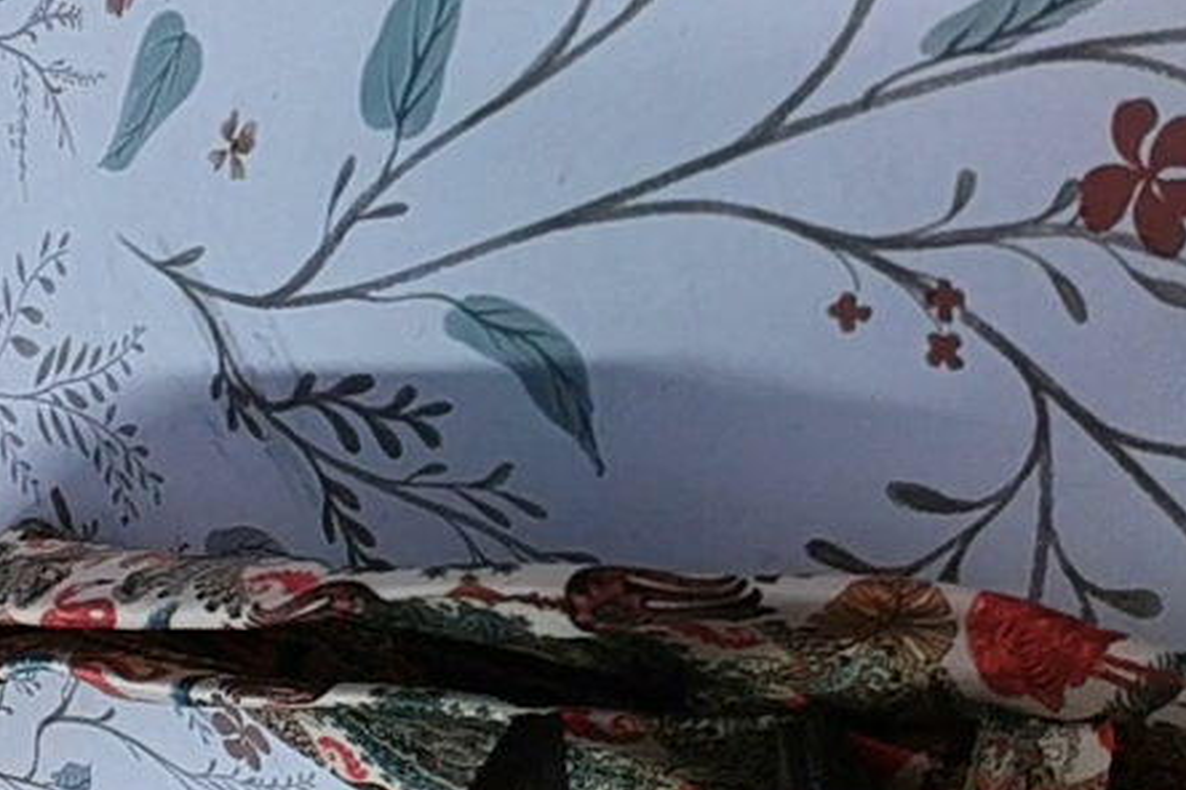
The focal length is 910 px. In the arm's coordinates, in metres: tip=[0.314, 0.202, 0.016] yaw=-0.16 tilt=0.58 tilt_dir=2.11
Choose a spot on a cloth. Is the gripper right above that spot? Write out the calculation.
Cloth: pixel (1104, 780)
Spot straight below the gripper: (674, 747)
Gap right in the image: about 0.046 m
Gap up in the image: about 0.001 m
Image right, in the arm's axes = (cos(yaw), sin(yaw)) = (cos(-0.16), sin(-0.16)) = (0.987, -0.159)
Image up, in the arm's axes = (-sin(yaw), cos(yaw)) = (0.159, 0.987)
Move = gap right * image right + gap up * image up = 0.046 * (0.987, -0.159) + 0.001 * (0.159, 0.987) = (0.046, -0.006) m
Goal = tip + move = (0.314, 0.202) + (0.046, -0.006) = (0.360, 0.196) m
Distance to move = sqrt(0.046^2 + (-0.006)^2) = 0.046 m
Lined up (within 0.02 m)? 0.046 >= 0.02, so no
